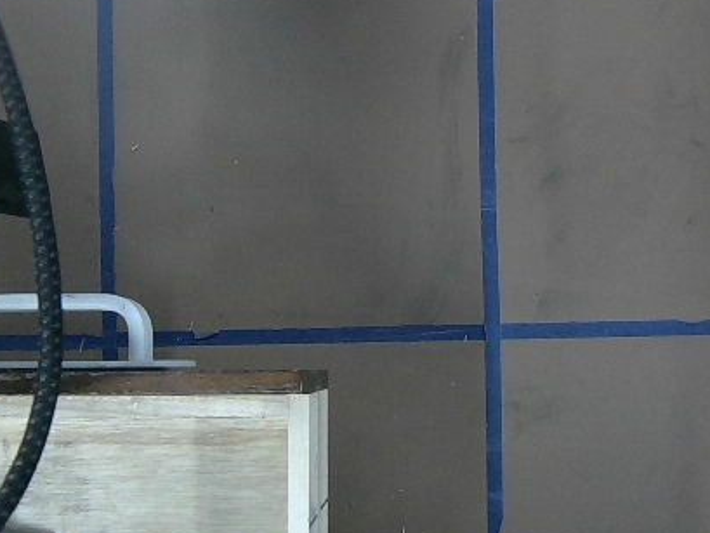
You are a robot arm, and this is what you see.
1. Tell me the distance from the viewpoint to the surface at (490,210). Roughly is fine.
20 in
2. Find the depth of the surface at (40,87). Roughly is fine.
21 in
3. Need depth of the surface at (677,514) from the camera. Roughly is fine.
19 in
